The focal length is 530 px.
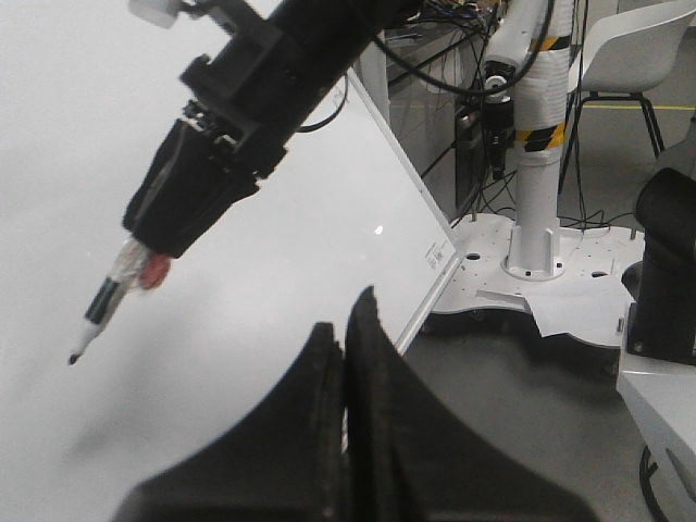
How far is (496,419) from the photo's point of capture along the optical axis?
1.609 metres

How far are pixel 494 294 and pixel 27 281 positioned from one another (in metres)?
1.835

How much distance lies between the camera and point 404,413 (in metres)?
0.077

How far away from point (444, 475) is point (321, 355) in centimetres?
4.4

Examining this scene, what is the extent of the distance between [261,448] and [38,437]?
1.224ft

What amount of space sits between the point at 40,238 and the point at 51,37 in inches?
7.09

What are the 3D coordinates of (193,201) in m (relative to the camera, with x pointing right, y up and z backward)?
(-0.091, 0.020, -0.311)

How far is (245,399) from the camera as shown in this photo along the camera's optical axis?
47.4 cm

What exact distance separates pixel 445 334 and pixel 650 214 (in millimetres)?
1584

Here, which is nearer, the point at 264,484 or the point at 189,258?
the point at 264,484

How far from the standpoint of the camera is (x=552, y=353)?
6.025 feet

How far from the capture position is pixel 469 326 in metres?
2.027

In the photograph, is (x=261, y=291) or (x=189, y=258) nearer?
(x=189, y=258)

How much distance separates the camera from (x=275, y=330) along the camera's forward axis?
517 mm

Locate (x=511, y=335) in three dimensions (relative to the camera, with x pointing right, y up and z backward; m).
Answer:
(0.593, -0.359, -1.951)

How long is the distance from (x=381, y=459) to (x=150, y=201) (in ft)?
0.876

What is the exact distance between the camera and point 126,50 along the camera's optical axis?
502 mm

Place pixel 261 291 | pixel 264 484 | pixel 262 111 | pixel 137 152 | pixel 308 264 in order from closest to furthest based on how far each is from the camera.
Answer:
pixel 264 484 → pixel 262 111 → pixel 137 152 → pixel 261 291 → pixel 308 264

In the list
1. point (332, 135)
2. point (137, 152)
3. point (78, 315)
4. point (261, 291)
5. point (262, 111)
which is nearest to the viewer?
point (262, 111)

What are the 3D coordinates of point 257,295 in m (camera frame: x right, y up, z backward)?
(-0.089, -0.056, -0.515)

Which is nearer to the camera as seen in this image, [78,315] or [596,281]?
[78,315]

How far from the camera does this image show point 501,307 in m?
1.973

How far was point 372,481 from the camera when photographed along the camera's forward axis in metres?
0.072
